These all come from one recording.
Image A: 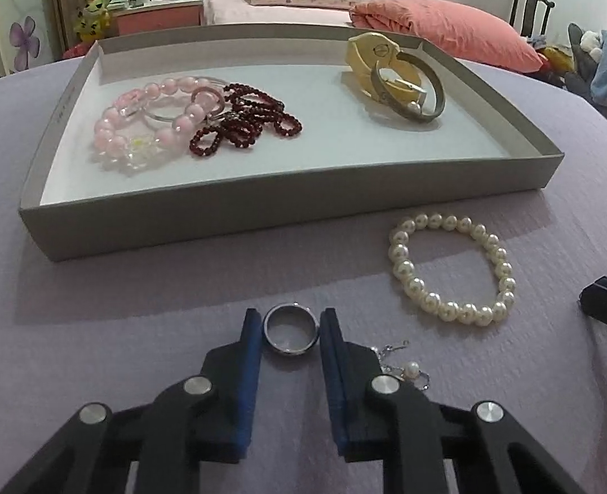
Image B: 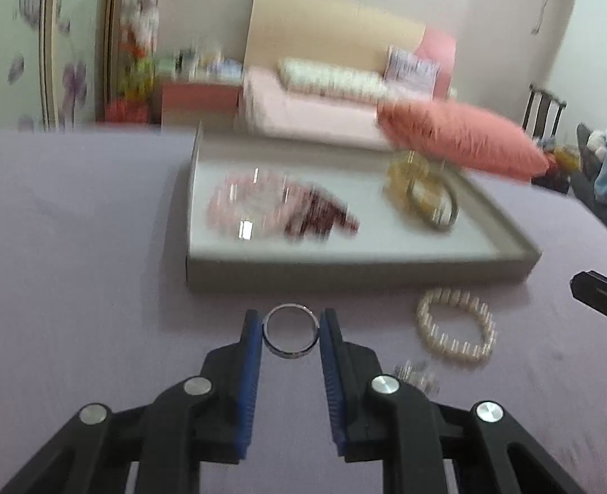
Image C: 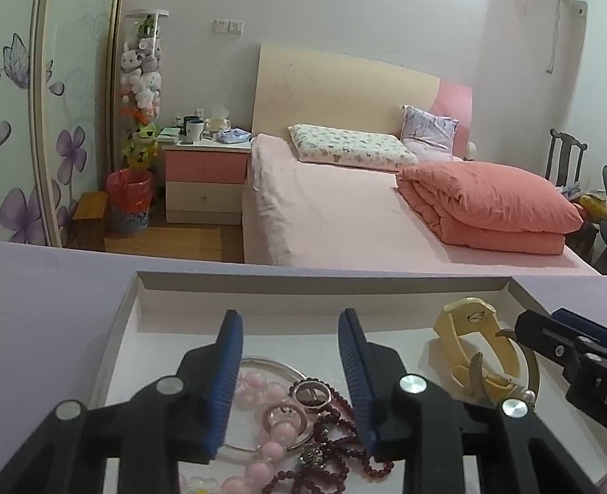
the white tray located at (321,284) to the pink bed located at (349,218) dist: 95.6 centimetres
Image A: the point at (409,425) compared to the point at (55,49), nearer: The point at (409,425)
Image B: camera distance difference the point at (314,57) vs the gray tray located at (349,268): 173.1 centimetres
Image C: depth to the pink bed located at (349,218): 118.4 centimetres
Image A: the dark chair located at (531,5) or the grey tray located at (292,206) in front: The grey tray
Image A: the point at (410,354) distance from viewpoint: 13.1 centimetres
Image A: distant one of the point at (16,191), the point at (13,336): The point at (16,191)
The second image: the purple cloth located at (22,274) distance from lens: 18.7 centimetres
